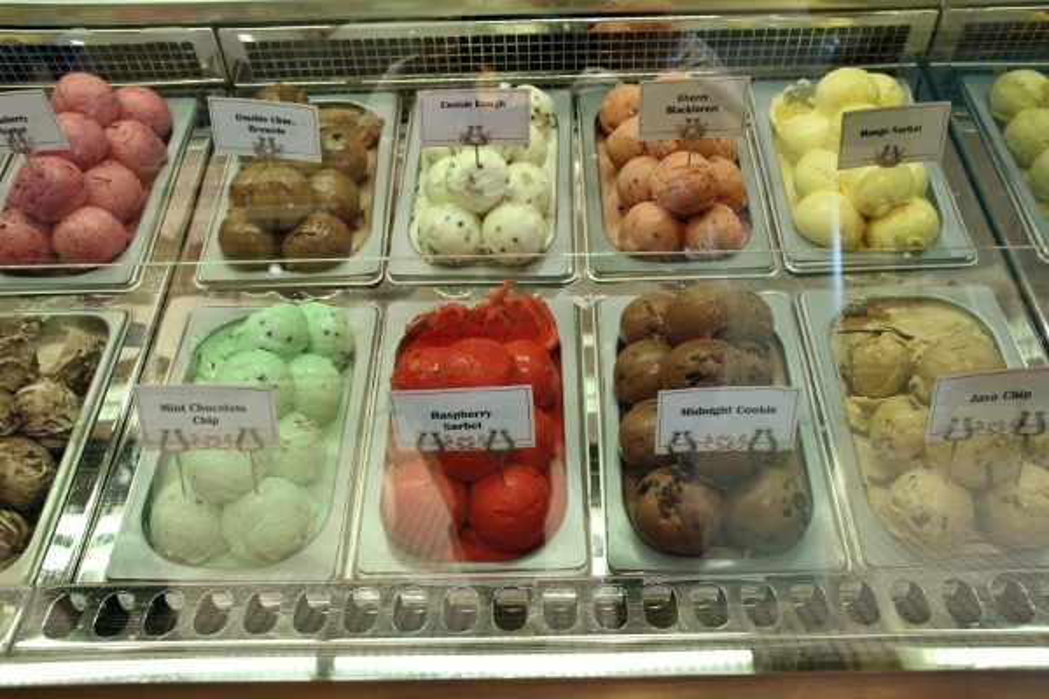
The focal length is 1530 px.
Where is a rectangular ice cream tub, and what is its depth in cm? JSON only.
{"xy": [560, 477], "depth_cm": 112.1}
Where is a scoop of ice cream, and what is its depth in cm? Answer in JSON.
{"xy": [268, 523], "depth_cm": 106.5}
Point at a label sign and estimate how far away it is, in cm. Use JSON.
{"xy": [464, 418], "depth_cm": 101.6}
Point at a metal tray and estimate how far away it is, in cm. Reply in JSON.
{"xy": [808, 442], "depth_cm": 113.1}
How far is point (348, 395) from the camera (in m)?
1.198
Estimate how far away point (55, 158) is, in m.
1.302
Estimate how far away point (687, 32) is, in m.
1.392
